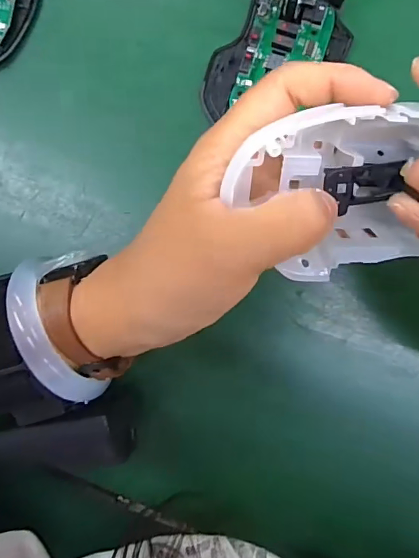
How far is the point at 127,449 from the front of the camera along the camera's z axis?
9.03 inches

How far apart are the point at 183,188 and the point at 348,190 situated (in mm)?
64

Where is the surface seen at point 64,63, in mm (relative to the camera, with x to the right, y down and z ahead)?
(-90, -135, 272)

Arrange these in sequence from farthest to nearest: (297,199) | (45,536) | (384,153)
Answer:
(45,536) → (384,153) → (297,199)

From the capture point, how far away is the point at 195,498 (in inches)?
10.82

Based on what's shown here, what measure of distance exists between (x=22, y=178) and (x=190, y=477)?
0.202 metres

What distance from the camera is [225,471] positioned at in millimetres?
280

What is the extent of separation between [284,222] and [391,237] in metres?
0.070

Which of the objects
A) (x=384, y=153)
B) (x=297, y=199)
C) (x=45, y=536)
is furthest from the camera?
(x=45, y=536)

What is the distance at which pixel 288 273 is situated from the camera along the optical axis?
17.9 centimetres

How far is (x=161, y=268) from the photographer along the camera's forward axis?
163 mm

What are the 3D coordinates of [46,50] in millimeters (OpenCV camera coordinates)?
(-102, -143, 271)

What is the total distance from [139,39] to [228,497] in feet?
0.924

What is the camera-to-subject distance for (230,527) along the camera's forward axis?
276mm

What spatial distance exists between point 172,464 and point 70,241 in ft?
0.461

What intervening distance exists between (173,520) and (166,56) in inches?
10.77

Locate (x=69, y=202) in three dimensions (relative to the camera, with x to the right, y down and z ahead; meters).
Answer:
(-0.083, -0.047, 0.270)

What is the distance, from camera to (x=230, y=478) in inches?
11.02

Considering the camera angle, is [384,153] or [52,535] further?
[52,535]

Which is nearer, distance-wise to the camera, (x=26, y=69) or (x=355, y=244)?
(x=355, y=244)

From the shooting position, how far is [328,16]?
0.254 meters

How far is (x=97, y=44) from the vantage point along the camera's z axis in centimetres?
27.2

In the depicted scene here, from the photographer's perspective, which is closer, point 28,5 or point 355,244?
point 355,244
